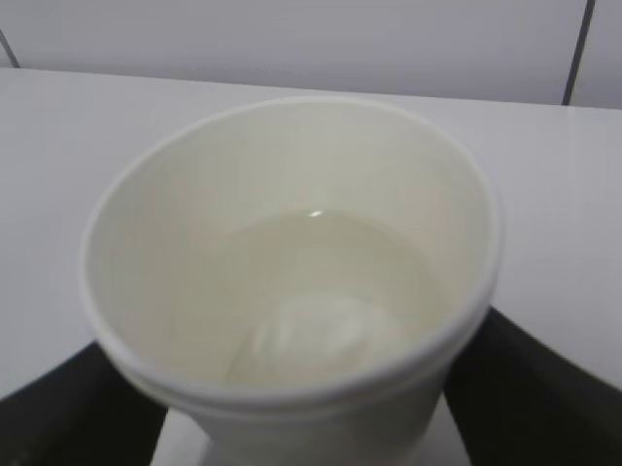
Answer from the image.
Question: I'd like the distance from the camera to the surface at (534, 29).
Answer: 9.8in

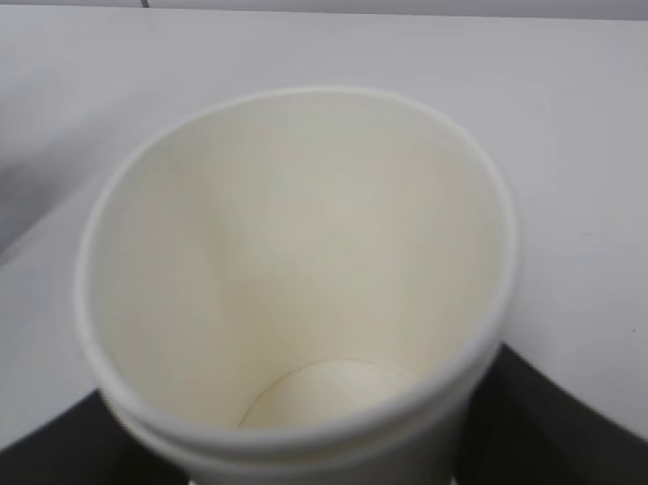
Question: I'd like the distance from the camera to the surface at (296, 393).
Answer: 6.0in

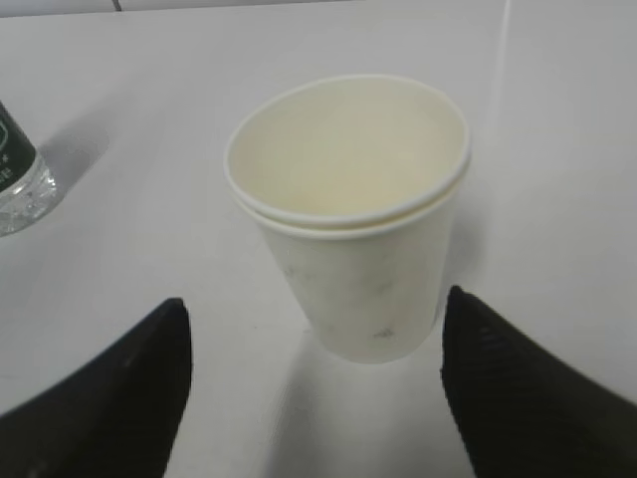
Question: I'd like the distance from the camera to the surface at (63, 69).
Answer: 17.6in

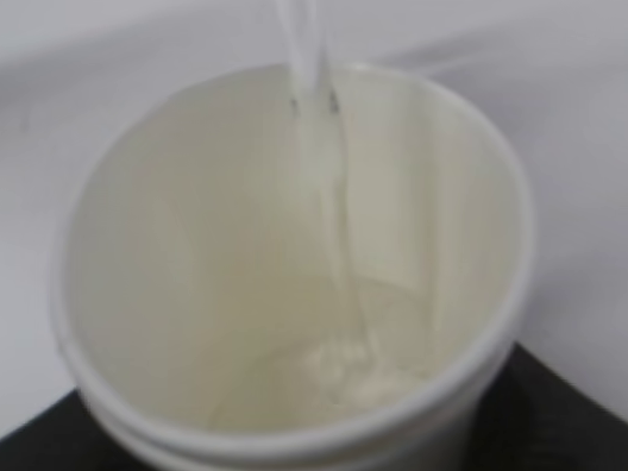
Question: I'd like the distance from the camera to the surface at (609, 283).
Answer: 8.2in

